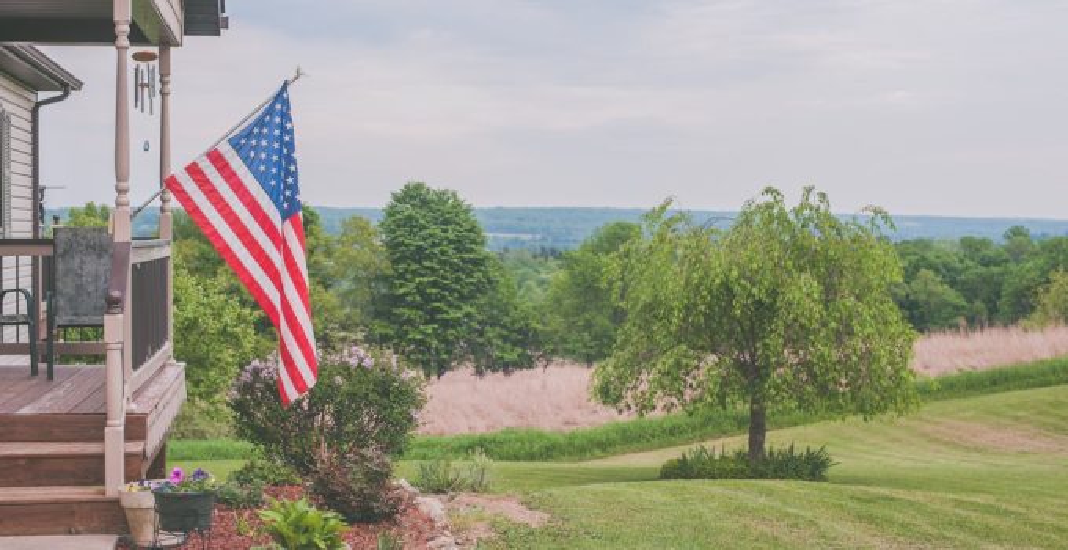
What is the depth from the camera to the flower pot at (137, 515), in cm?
801.6
